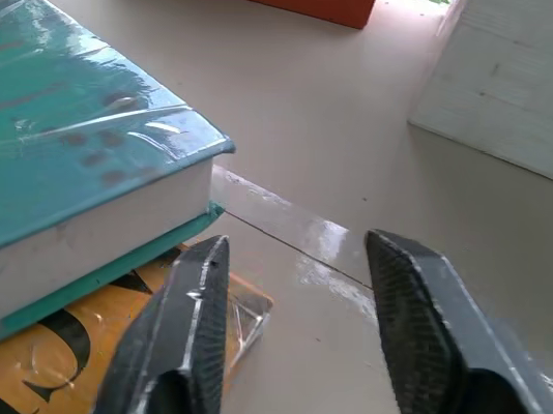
Prompt: Guess how far point (352, 240) is from the lens. [cm]
Response: 19.1 centimetres

Prompt: So is point (199, 191) further from the camera than 22 centimetres, would you say? Reply YES or NO.
Response: NO

Prompt: nearer the camera? point (348, 223) or point (447, 70)
Response: point (348, 223)

Prompt: What's the depth of point (192, 229) in this frame in cm?
Response: 14.1 centimetres

Prompt: What's the z-distance of point (70, 189) from the camera in cm?
Response: 11.1 centimetres

Prompt: Between point (352, 240) and point (447, 70), what's the distance in cm?
Response: 12.9 centimetres

Prompt: Compute the norm of the vector from point (9, 185) to point (70, 189). [cm]
Response: 1.6 centimetres

